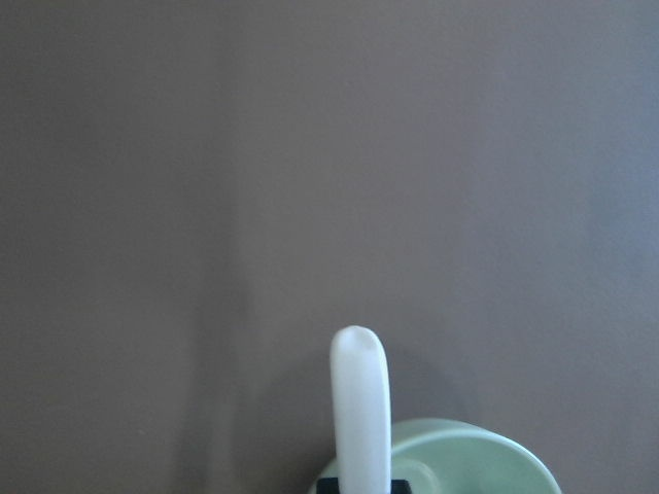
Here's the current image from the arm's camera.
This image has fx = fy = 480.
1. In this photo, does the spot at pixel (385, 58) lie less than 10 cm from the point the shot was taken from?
No
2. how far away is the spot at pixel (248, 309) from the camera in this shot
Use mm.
247 mm
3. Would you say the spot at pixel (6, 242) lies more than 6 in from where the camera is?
Yes
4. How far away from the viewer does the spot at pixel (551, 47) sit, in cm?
27.2 cm
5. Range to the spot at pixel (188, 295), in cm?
23.8 cm
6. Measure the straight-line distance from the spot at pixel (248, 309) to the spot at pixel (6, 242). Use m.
0.115 m
